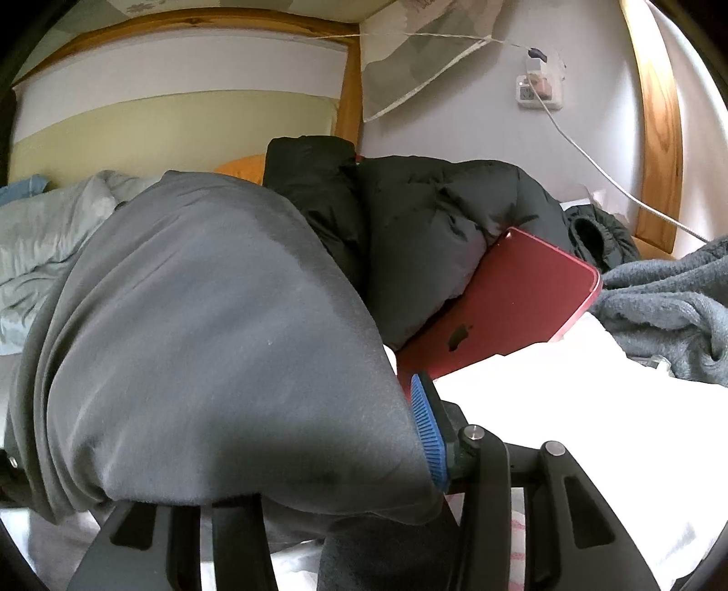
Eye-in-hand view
From the viewpoint of this shot, is the point at [416, 244] under 0.2 meters away? -> no
Give me the direct distance from the point at [344, 228] to the point at [477, 186]. No need to be exact. Tell me briefly. -> Best guess: 0.20 meters.
How far back from the lens is the point at [346, 458]? No need to be exact. Tell me briefly. -> 0.07 meters or so.
